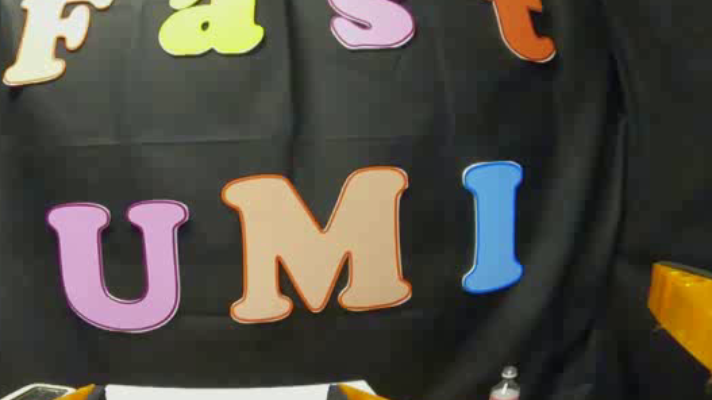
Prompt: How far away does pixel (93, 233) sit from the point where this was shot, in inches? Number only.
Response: 29.4

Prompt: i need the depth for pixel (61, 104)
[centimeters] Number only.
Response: 75.9

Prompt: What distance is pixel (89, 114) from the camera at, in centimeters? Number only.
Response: 77.8

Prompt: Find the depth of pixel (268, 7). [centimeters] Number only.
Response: 90.7

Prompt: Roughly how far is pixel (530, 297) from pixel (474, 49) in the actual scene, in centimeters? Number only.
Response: 64.1

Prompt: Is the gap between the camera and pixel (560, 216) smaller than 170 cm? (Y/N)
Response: Y

